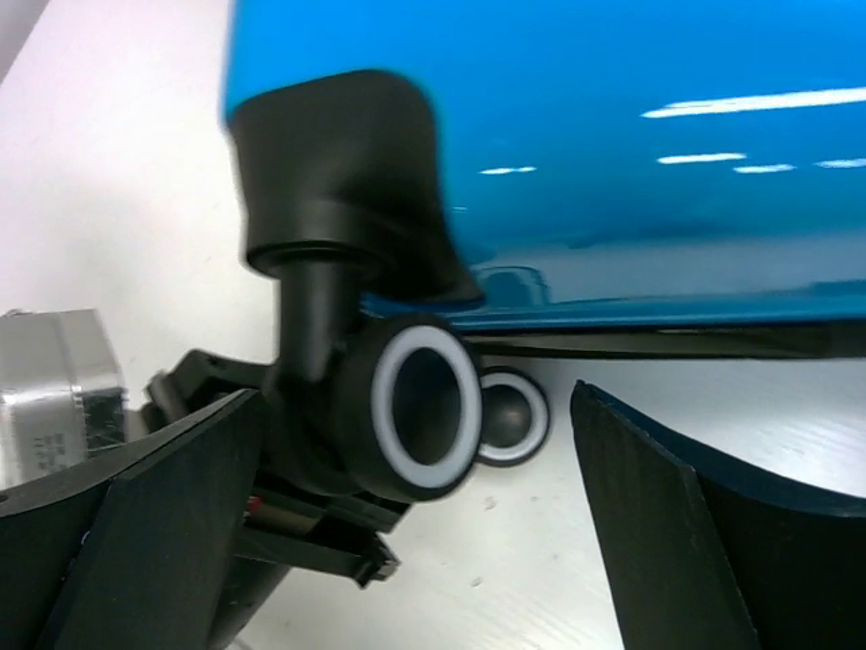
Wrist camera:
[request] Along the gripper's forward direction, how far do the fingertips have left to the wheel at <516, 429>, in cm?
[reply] 7.7
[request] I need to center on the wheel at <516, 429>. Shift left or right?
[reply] right
